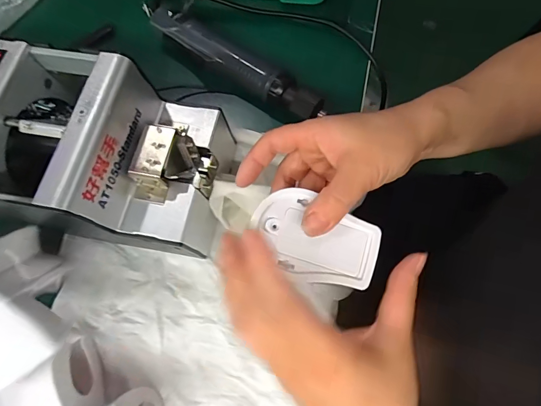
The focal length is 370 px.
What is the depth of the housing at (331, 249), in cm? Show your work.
Edges: (256, 208), (373, 273)
Real span parallel to the image plane ≈ 9.2 cm
Span in the image = √((373 - 256)² + (273 - 208)²) = 134 px
Depth = focal length × real span / span in the image = 370 × 9.2 / 134 = 25.4 cm
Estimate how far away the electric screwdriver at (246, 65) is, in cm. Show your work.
Edges: (150, 15), (316, 116)
Real span parallel to the image plane ≈ 22.2 cm
Span in the image = √((316 - 150)² + (116 - 15)²) = 194 px
Depth = focal length × real span / span in the image = 370 × 22.2 / 194 = 42.3 cm
